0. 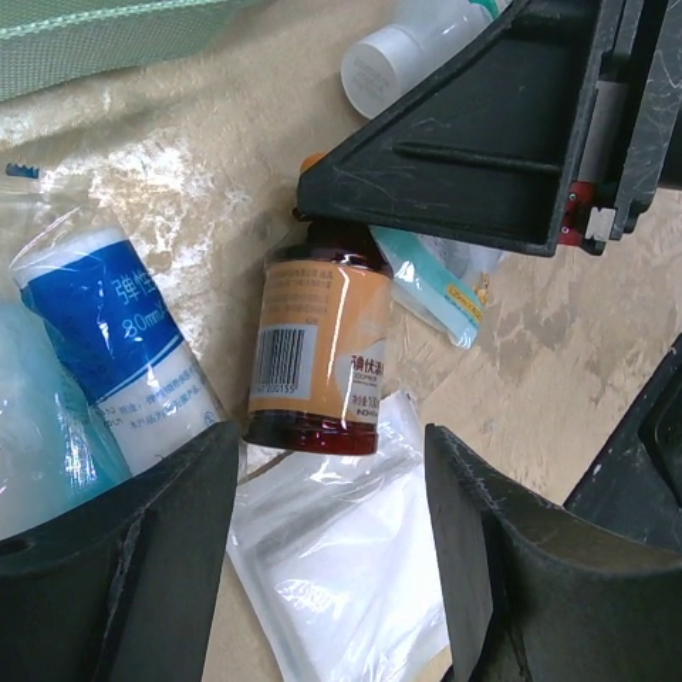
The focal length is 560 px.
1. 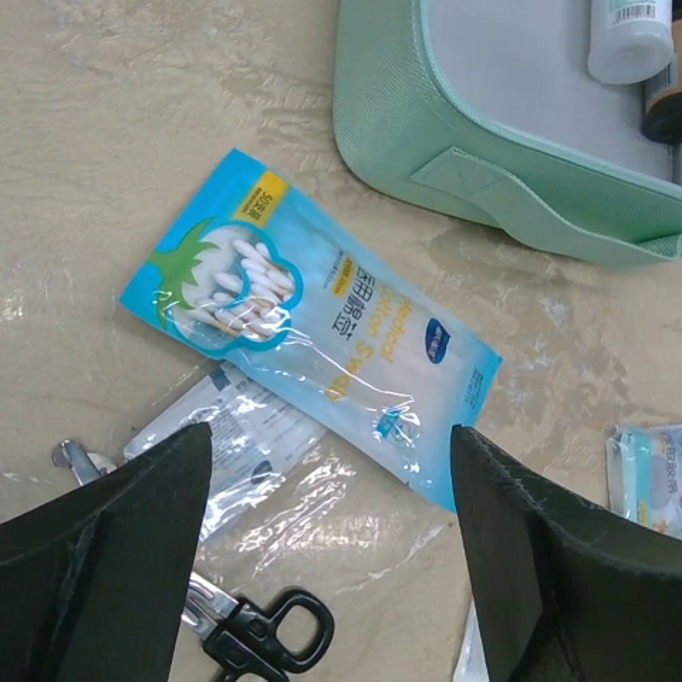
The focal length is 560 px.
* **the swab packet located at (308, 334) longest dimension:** 17 centimetres
